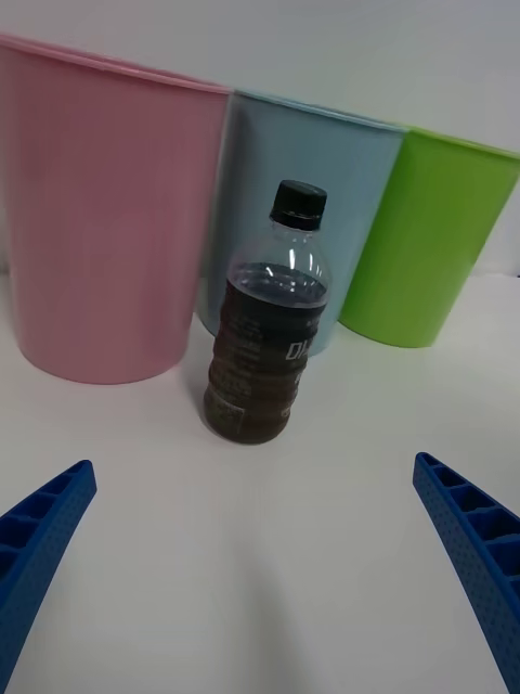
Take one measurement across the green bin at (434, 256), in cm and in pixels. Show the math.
Physical span ≈ 22.1 cm
Edge pixels: (391, 344), (467, 142)
Span in pixels = sqrt((467 - 391)^2 + (344 - 142)^2) = 216 px
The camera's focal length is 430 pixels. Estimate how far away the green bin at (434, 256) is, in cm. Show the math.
Distance from the camera = focal length * physical span / span in pixels = 430 * 22.1 / 216 = 44.0 cm
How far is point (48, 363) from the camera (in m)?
0.337
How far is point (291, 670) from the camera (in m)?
0.194
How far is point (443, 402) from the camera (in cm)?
42.1
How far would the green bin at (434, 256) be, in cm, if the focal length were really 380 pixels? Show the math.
Distance from the camera = focal length * physical span / span in pixels = 380 * 22.1 / 216 = 38.9 cm
